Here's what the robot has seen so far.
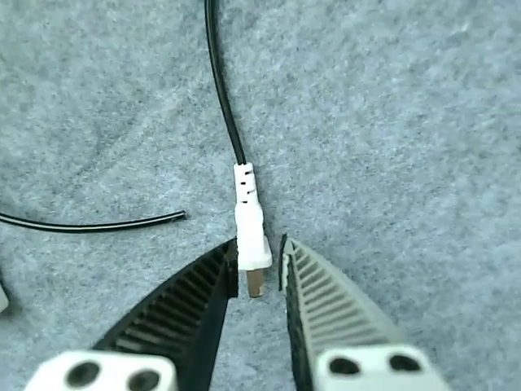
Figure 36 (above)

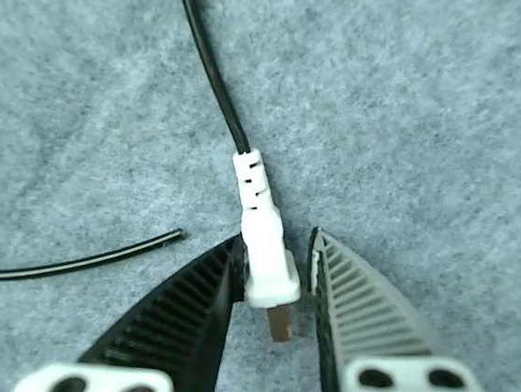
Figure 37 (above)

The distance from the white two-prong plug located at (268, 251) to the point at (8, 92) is 8 centimetres.
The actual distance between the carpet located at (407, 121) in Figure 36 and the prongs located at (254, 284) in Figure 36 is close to 9 centimetres.
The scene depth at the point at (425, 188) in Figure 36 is 15 centimetres.
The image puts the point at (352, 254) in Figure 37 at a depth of 11 centimetres.
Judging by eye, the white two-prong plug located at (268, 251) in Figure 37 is 11 centimetres from the camera.
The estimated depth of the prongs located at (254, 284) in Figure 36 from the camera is 15 centimetres.
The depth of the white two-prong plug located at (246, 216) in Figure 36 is 15 centimetres.
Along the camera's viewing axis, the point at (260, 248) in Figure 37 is 11 centimetres out.
